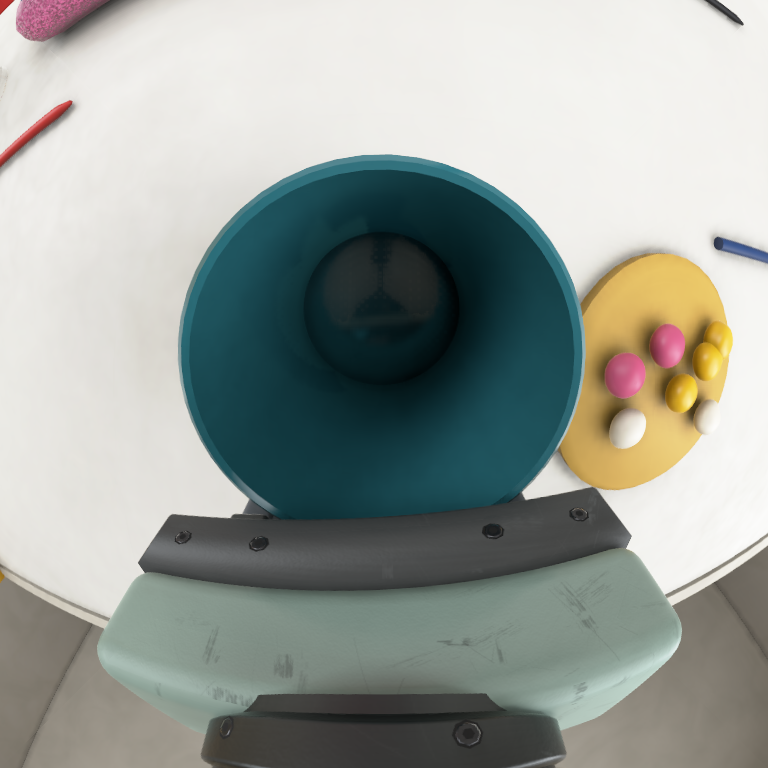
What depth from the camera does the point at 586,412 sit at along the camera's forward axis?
0.580 ft

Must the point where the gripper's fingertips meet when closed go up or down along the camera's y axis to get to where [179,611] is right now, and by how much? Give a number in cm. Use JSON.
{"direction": "down", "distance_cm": 2.2}

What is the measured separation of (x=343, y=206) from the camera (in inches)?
3.23

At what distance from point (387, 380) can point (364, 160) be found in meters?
0.129

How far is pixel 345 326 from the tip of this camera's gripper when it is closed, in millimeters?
52

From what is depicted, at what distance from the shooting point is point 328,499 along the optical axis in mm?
93

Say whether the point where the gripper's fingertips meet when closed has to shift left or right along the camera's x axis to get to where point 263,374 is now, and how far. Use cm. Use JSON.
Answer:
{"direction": "left", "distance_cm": 3.9}

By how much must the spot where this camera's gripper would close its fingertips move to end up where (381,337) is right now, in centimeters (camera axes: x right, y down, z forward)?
(-0.1, -4.4, 0.5)

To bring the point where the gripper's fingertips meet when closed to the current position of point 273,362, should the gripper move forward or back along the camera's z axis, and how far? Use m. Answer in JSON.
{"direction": "back", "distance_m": 0.044}

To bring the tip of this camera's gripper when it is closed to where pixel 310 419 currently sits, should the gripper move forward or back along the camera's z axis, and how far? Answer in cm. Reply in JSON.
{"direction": "back", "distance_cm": 4.0}

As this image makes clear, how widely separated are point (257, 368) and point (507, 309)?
3.19 inches

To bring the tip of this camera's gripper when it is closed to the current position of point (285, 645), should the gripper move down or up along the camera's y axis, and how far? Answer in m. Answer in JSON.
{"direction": "down", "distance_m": 0.021}

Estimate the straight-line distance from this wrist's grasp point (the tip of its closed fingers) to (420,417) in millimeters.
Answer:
30

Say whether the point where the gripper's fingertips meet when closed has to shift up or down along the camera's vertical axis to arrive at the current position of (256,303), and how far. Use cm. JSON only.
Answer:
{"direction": "up", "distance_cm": 4.6}

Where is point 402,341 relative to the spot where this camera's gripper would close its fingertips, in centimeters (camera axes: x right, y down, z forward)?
(1.0, -4.2, 0.6)

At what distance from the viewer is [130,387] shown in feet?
0.609

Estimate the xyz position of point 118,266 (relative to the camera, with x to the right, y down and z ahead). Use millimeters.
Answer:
(-161, -71, 158)

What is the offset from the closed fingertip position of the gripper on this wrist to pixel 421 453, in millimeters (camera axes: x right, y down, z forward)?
(13, 3, -47)

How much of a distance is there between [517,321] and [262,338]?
0.082 meters

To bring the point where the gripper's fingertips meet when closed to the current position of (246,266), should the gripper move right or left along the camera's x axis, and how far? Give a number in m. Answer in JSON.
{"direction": "left", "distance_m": 0.033}
